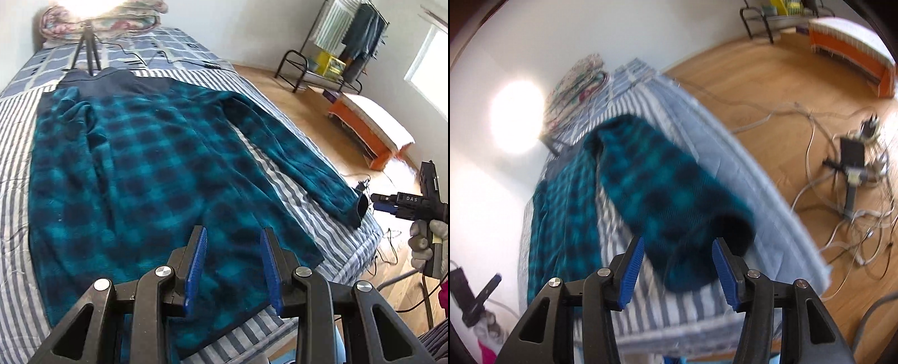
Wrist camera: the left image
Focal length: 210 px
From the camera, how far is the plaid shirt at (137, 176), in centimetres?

31.0 centimetres.

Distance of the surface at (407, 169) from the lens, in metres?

1.938 metres.

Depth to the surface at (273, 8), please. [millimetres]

1527 millimetres.

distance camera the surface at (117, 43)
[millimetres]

770 millimetres.

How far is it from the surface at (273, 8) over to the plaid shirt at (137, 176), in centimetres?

223.7 centimetres.

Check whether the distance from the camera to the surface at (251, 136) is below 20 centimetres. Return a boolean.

False

